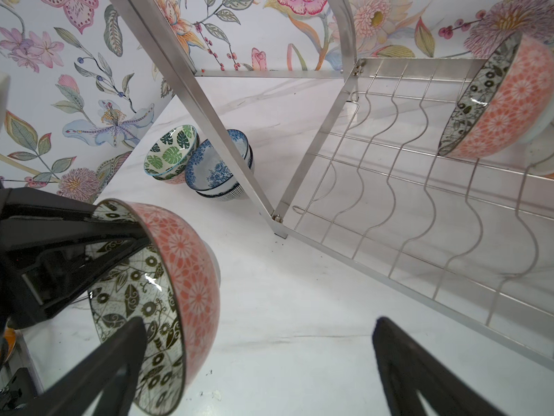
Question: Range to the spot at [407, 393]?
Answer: 8.6 centimetres

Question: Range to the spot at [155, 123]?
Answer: 60.7 centimetres

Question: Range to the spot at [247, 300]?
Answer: 32.6 centimetres

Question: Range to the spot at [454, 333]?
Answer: 24.9 centimetres

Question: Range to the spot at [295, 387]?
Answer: 26.8 centimetres

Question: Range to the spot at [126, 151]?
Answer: 63.1 centimetres

